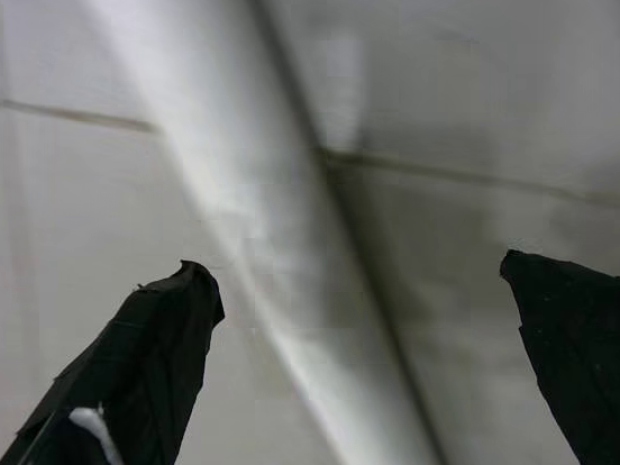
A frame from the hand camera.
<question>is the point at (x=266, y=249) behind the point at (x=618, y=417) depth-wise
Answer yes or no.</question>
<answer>yes</answer>
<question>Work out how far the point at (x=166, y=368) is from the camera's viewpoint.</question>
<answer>3.0in</answer>
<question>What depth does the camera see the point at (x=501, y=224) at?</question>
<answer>6.1in</answer>
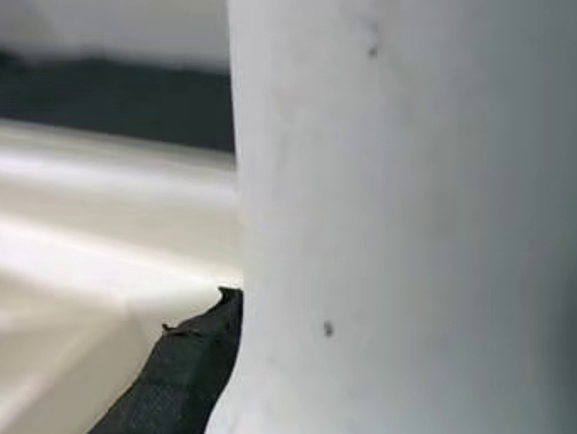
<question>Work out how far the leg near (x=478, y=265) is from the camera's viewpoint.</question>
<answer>2.4in</answer>
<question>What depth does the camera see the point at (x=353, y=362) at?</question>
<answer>2.4in</answer>
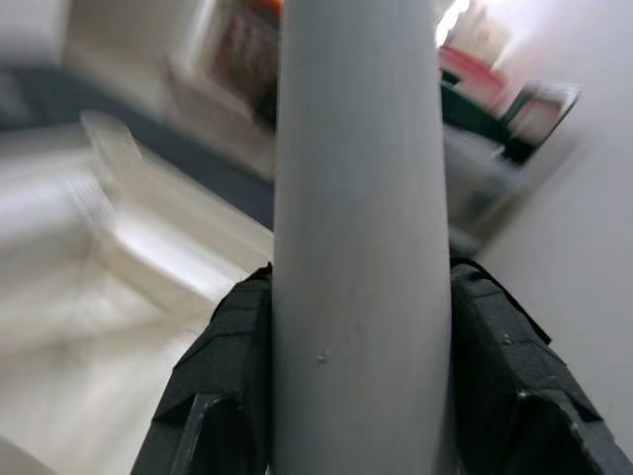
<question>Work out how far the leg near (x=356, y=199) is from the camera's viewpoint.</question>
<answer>2.7in</answer>
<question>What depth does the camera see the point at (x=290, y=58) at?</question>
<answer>3.1in</answer>
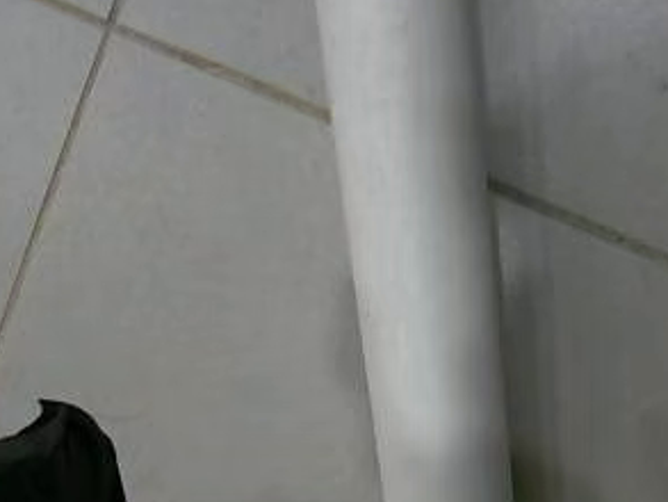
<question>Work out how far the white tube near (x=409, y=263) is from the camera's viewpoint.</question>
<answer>6.8in</answer>
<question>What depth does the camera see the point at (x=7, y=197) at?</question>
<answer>9.1in</answer>
